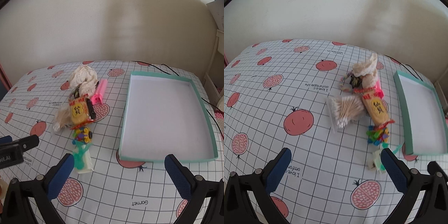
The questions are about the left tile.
Checking: how far is the spot at (75, 100) from my camera right now in millimeters? Return JSON.
=> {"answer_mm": 262}
How much distance separates the camera from the yellow snack packet near (78, 112) in millimeters? Return JSON.
=> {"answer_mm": 234}
Relative to the pomegranate-print tablecloth near (109, 198), how far back does the spot at (189, 136) sit in millimeters? Return JSON.
=> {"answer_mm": 55}
nearer the camera? the spot at (209, 86) or the spot at (93, 177)
Return JSON.
=> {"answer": "spot at (93, 177)"}
Distance from camera to the spot at (190, 113): does it exceed 200 mm? Return JSON.
=> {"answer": true}
